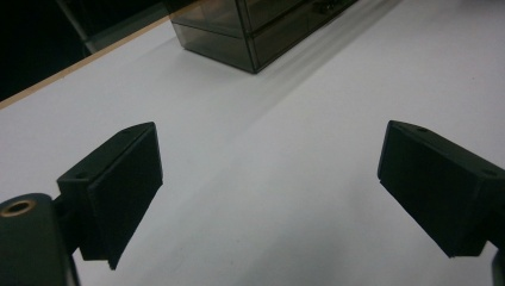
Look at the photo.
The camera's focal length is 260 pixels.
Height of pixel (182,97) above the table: 0.0 centimeters
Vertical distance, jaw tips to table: 3.9 centimeters
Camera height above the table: 12.5 centimeters
